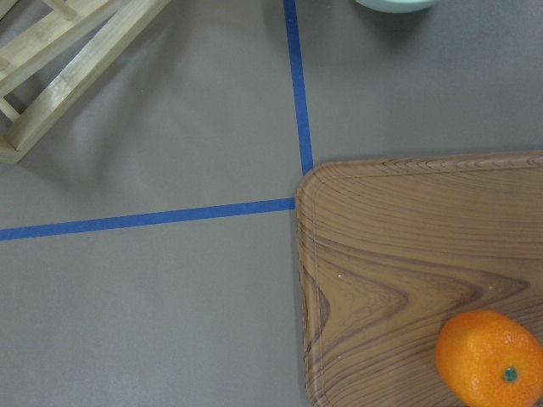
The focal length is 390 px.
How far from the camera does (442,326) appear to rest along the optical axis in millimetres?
326

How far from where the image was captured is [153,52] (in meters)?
0.34

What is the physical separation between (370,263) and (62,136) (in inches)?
11.36

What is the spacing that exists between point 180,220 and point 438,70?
25.4 centimetres

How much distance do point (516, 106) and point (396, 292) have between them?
0.18 m

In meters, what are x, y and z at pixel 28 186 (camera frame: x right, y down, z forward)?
(-0.216, -0.018, 0.349)

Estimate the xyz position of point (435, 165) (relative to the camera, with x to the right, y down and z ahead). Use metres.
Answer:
(0.135, -0.033, 0.325)

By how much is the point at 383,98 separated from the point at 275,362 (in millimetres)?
243

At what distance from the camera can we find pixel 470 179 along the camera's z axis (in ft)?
1.06

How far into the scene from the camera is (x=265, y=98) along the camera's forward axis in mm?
339

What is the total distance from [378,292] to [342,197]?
0.08 m

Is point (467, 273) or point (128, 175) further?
point (128, 175)

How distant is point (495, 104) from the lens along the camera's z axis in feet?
1.08

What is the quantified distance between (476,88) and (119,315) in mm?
362

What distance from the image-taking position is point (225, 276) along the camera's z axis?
1.117ft

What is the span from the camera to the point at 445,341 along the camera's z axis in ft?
1.00

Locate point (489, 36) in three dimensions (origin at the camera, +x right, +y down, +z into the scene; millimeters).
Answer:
(183, -143, 330)

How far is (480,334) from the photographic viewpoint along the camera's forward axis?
28.6cm

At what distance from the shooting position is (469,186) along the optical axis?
0.32 metres
